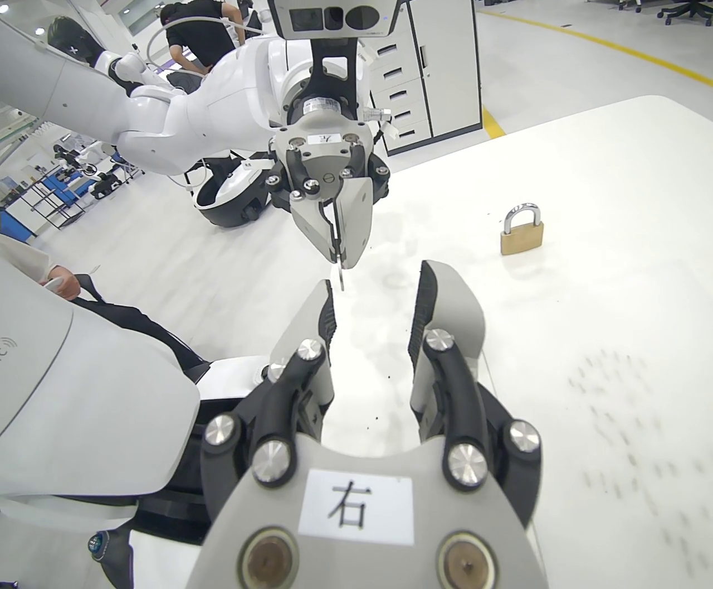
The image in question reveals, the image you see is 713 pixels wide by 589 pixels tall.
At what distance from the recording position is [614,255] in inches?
10.25

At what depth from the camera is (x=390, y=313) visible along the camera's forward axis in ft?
1.06

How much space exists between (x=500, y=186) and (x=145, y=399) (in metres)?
0.57

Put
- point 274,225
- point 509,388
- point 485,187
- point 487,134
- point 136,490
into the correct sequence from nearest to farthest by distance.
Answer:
1. point 509,388
2. point 136,490
3. point 485,187
4. point 487,134
5. point 274,225

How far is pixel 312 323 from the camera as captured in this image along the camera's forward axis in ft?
0.34

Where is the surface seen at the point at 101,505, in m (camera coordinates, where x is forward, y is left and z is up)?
(0.266, 0.306, -0.264)

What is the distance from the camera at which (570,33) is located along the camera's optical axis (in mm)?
2879

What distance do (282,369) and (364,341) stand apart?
0.764 feet

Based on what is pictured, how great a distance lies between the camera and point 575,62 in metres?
2.34

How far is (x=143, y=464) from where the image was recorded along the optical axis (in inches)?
11.84

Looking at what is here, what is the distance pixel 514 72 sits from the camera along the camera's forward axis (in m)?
2.64

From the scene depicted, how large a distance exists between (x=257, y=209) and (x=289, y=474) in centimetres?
275.6

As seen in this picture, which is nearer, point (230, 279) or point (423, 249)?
point (423, 249)

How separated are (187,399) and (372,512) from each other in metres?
0.44

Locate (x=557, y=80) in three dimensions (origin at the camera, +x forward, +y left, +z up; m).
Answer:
(2.238, -1.740, 1.778)

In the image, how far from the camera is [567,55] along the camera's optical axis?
8.183 feet

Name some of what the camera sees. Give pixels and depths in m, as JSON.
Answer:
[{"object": "bench", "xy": [613, 194], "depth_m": 0.308}]

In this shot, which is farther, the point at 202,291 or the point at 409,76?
the point at 202,291
